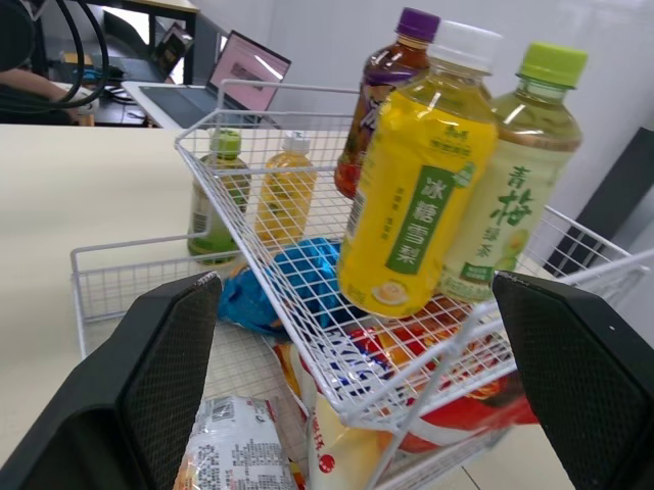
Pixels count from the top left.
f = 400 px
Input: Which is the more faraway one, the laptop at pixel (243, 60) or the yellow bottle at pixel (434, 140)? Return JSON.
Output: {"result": "laptop"}
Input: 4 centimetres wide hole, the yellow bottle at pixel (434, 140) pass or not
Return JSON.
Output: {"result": false}
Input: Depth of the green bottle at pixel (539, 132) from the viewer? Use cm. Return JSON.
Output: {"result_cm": 20.7}
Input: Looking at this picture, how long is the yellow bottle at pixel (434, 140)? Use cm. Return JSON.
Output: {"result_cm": 16.0}
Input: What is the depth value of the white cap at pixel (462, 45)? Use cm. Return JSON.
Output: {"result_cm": 18.6}
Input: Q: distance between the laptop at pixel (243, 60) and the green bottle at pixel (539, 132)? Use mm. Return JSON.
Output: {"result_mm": 1184}
